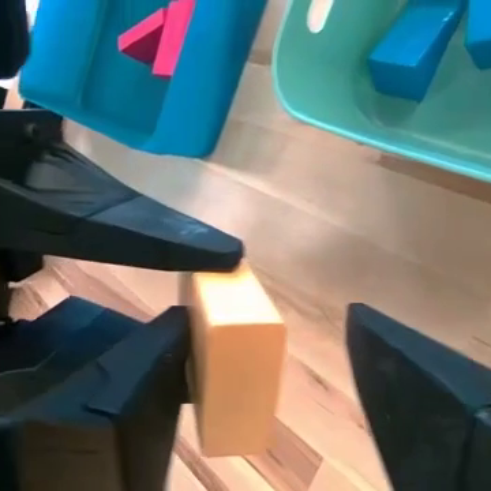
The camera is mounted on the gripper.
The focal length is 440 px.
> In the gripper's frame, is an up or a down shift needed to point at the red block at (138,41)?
In the gripper frame, the vertical direction toward the red block at (138,41) is up.
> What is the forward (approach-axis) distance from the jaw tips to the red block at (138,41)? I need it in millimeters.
For the fingertips to be even with the red block at (138,41), the arm must advance 327mm.
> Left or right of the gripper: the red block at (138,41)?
Horizontally, the red block at (138,41) is offset from the gripper to the left.
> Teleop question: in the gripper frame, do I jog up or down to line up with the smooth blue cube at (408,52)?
In the gripper frame, pointing straight at the smooth blue cube at (408,52) requires the gripper to move up.
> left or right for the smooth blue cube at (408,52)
With the gripper as reference, the smooth blue cube at (408,52) sits to the right.
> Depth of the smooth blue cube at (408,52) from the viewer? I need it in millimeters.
The smooth blue cube at (408,52) lies at roughly 239mm from the camera.
